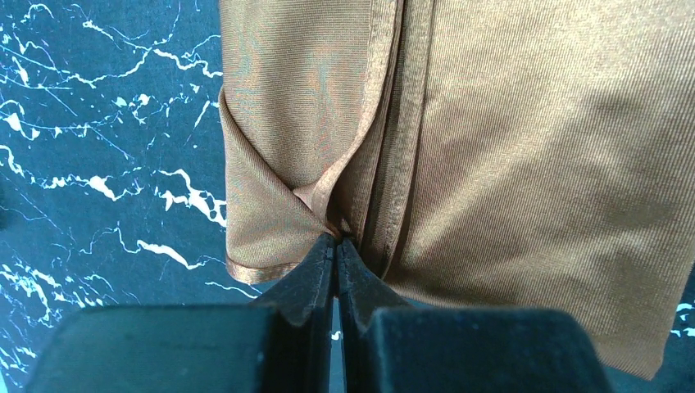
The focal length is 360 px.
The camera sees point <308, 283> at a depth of 0.09 m.
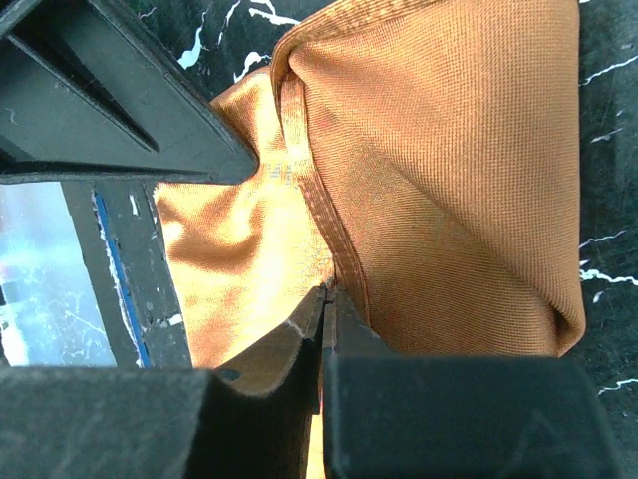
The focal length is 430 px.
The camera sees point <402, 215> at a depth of 0.12 m.
